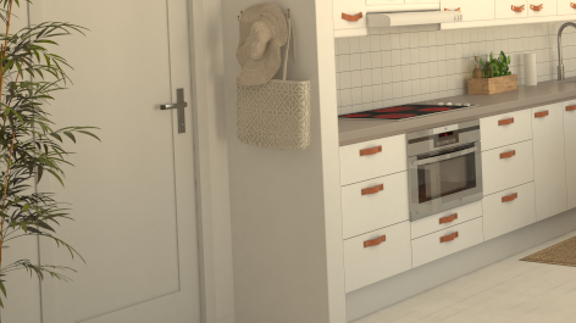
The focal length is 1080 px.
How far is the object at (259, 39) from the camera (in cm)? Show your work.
Endpoints: (265, 2), (257, 85)
Actual size: about 39.1 cm
Size in pixels = sqrt((265 - 257)^2 + (85 - 2)^2) = 83 px
Distance = focal length * actual size / size in pixels = 1080 * 39.1 / 83 = 508.8 cm
